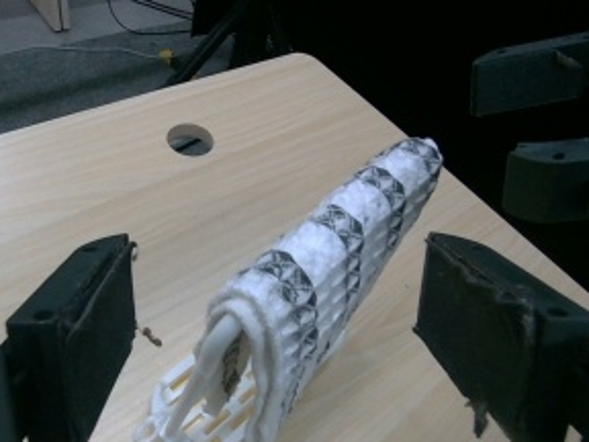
(1) Give the depth of the point at (258, 52) relative to the camera. Use cm. Return JSON.
Solution: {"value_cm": 146.3}
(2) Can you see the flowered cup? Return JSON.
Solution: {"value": false}
(3) How far away does the cloth at pixel (332, 269) sit from the point where this was shot? Use cm. Return JSON.
Solution: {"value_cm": 16.6}
(4) depth of the point at (320, 219)
Use cm. Return JSON.
Solution: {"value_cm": 17.3}
